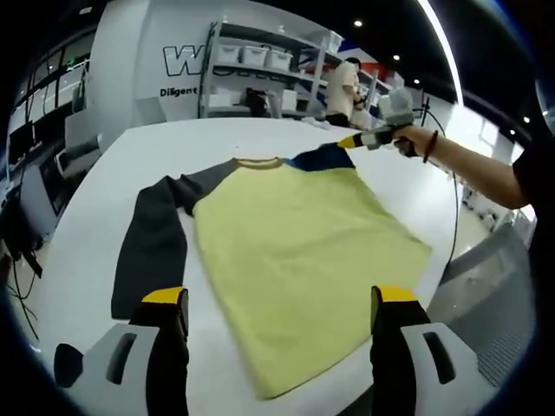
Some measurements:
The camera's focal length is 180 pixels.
Along the camera's viewing axis, the surface at column 244, row 341 is 13.1 cm out.
From the viewpoint of this photo, the surface at column 259, row 146 is 57.0 cm away.
In camera coordinates, the surface at column 215, row 224 has a depth of 24.1 cm.
The depth of the surface at column 339, row 217 is 30.8 cm.
Straight-line distance, the surface at column 339, row 217 to the surface at column 297, row 269: 14.0 cm.
From the lens, the surface at column 297, row 269 is about 21.0 cm away.
Seen from the camera, the surface at column 331, row 286 lies at a depth of 19.5 cm.
From the viewpoint of this photo, the surface at column 342, row 113 is 148.4 cm away.
